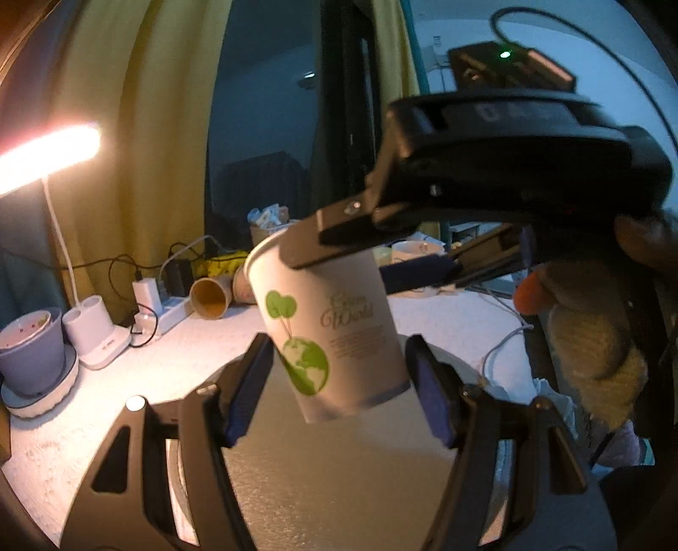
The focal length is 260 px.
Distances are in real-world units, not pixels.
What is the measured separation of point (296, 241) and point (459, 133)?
0.231ft

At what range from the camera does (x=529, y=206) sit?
0.198ft

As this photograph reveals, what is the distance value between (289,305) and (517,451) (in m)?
0.100

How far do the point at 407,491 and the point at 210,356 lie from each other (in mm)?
282

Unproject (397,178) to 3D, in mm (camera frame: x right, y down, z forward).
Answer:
(15, -24, 61)

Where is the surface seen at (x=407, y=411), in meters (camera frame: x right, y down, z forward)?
(0.065, 0.126, 0.211)

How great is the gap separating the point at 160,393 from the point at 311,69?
1.407 metres

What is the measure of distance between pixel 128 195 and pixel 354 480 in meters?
0.504

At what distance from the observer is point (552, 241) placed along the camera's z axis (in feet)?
0.219

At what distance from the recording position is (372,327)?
10.0 cm

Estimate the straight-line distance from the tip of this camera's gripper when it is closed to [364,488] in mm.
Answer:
121

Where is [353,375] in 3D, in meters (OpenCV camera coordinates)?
(0.006, 0.038, 0.092)

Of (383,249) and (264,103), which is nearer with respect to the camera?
(383,249)

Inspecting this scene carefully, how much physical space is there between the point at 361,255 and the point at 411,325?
11.21 inches

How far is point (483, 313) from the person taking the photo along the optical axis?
1.222 feet

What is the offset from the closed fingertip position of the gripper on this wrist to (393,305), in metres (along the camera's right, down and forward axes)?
(0.094, 0.017, 0.297)

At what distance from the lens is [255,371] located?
89mm

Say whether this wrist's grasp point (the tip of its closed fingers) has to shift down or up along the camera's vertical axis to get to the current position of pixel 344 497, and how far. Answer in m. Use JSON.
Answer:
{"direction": "down", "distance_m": 0.122}

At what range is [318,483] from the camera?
0.474 feet

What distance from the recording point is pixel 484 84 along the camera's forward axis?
8.3cm

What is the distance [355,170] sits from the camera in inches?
45.36

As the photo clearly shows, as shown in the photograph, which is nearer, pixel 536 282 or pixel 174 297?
pixel 536 282

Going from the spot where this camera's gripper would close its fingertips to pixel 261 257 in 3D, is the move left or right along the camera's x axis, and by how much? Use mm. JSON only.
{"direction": "left", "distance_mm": 32}

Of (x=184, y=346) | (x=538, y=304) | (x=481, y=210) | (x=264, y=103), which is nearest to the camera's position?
(x=481, y=210)

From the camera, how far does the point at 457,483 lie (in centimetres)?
4.1

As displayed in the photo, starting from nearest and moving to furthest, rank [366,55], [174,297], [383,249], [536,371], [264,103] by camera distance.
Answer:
[536,371], [174,297], [383,249], [264,103], [366,55]

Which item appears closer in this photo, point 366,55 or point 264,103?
point 264,103
